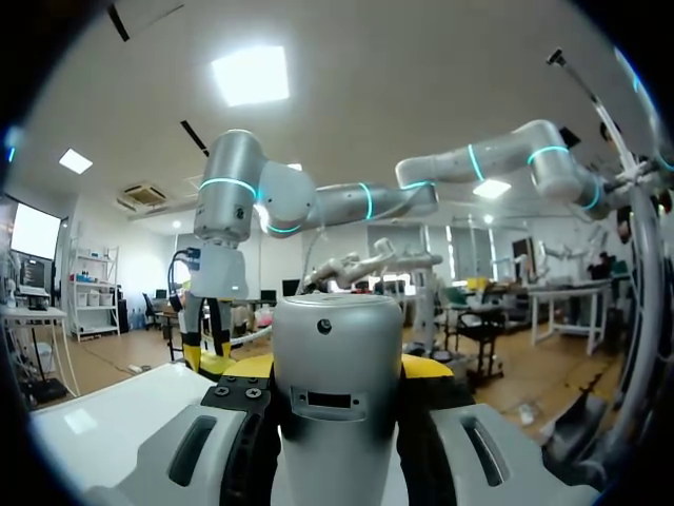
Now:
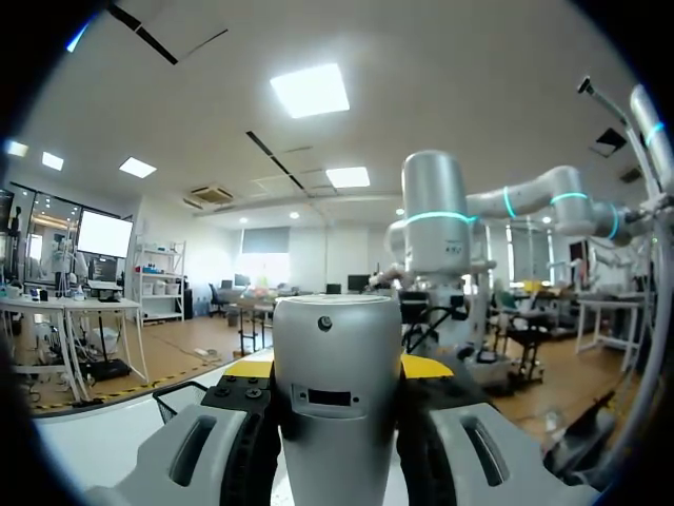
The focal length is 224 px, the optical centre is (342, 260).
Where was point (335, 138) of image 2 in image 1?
[271, 131]
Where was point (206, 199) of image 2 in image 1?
[140, 200]
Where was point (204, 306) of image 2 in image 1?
[140, 318]
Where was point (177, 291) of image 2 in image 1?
[111, 302]
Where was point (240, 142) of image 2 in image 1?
[174, 134]
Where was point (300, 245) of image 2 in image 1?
hidden
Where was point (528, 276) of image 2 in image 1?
[471, 274]
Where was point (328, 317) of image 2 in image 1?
moved
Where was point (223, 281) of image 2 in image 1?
[158, 291]
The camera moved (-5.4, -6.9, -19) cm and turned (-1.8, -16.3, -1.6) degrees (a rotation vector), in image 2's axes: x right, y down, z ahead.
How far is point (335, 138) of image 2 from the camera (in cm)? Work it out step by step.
Same point in image 1: (271, 131)
Lens distortion: too large to triangulate
Estimated depth ~ 234.4 cm
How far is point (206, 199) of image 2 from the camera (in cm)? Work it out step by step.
Same point in image 1: (140, 200)
Lens distortion: too large to triangulate
Estimated depth ~ 390.0 cm
